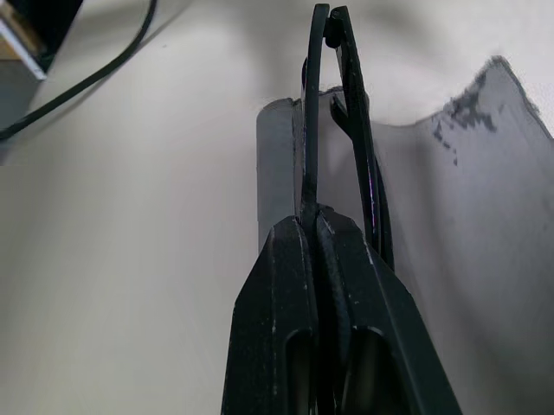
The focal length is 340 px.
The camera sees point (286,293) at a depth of 6.2 cm.
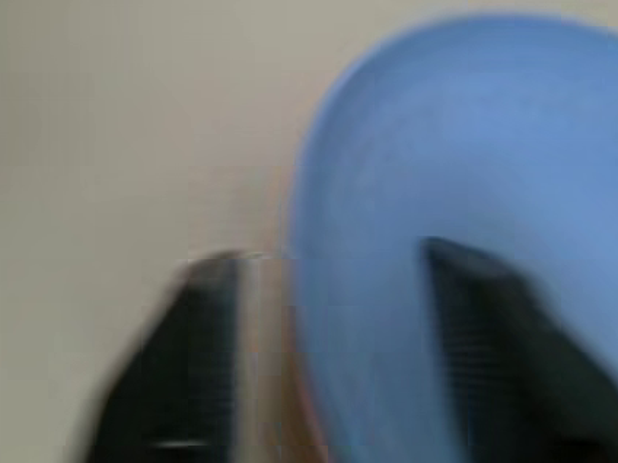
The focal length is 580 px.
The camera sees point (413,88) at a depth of 16.4 cm.
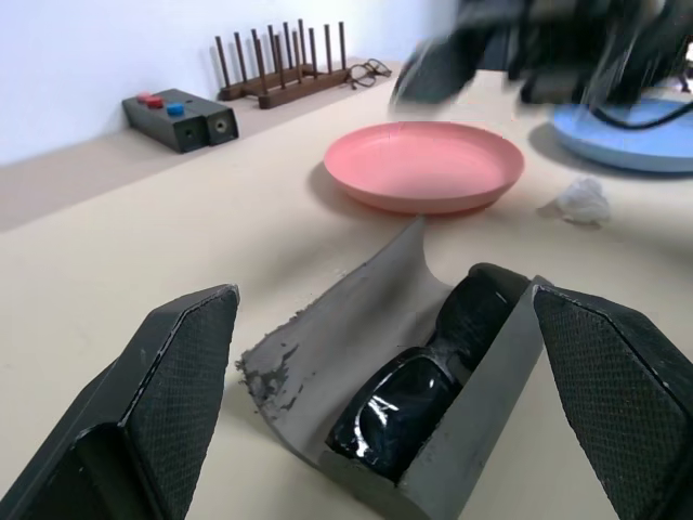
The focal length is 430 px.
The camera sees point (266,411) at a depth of 19.9 cm.
